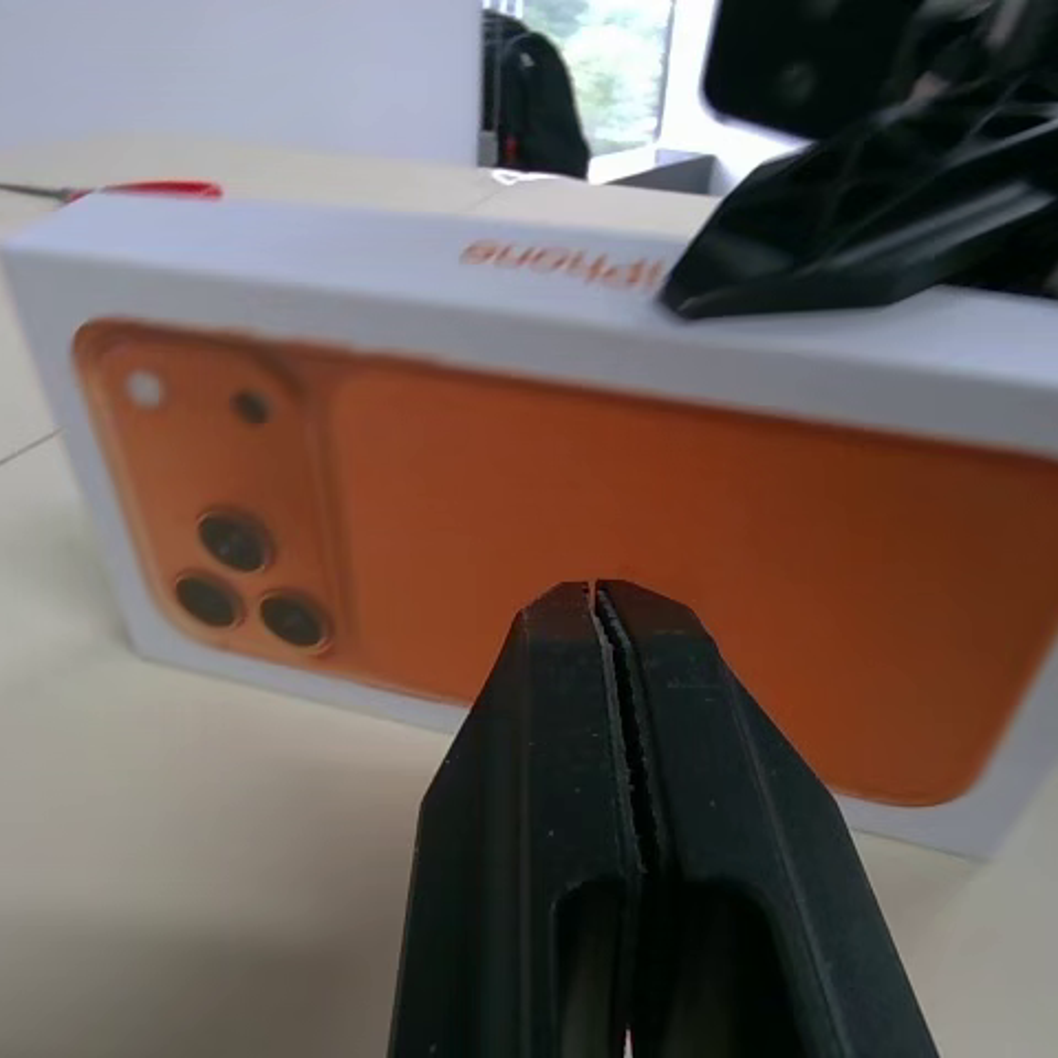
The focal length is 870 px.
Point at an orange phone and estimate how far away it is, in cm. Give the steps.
Location: (347, 512)
Endpoints: (120, 495), (1049, 643)
Apparent size = √((1049 - 120)² + (643 - 495)²) = 941 px
Real size ≈ 15.7 cm
Depth = focal length × real size / apparent size = 870 × 15.7 / 941 = 14.5 cm
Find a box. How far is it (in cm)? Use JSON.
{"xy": [351, 428], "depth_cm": 13.9}
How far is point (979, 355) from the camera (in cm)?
10.8
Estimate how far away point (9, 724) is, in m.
0.173
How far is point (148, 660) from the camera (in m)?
0.190
